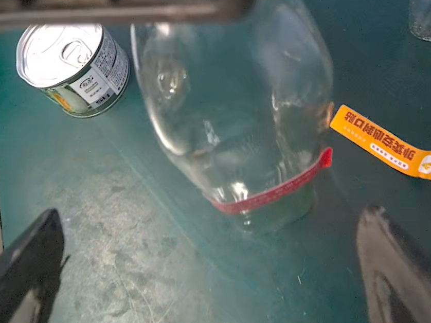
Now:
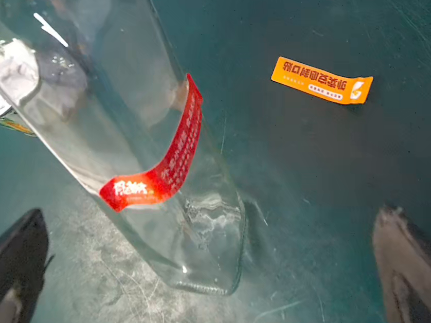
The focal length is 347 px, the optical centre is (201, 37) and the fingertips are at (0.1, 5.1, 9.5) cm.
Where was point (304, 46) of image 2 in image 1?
[370, 101]
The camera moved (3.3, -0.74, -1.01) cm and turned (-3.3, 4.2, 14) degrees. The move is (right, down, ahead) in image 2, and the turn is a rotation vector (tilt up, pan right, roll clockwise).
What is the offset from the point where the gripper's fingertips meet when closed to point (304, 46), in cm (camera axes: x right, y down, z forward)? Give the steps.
Same point in image 1: (370, 101)
Lens distortion: small
With the camera's turn undone = (370, 101) rotated by (3.3, -4.2, -14) degrees = (347, 41)
Parallax in x = 347 - 304 = 43 px
Pixels from centre = 347 - 201 = 146 px
Depth = (focal length * move right - pixels from centre * move ahead) / parallax = (347 * 3.3 - 146 * (-1.01)) / 43 = (1145.1 - (-147.46)) / 43 = 1292.56 / 43 = 30.1 cm
Right of the camera = (x - centre x) * depth / focal length = (304 - 201) * 30.1 / 347 = 8.9 cm
Down from the camera = (y - centre y) * depth / focal length = (46 - 37) * 30.1 / 347 = 0.8 cm
Offset = (right, down, depth) - fingertips = (8.9, 0.8, 30.1) - (0.1, 5.1, 9.5) = (8.8, -4.3, 20.6) cm
Between the fingers? no
